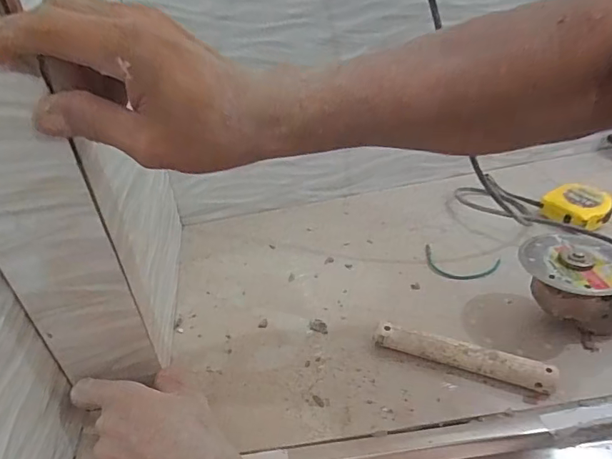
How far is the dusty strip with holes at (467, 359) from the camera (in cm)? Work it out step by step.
Edge pixels: (376, 330), (557, 383)
Actual span ≈ 17.8 cm
Span in pixels = sqrt((557 - 376)^2 + (383 - 330)^2) = 189 px
Focal length ≈ 460 px
Distance = focal length * actual span / span in pixels = 460 * 17.8 / 189 = 43.3 cm
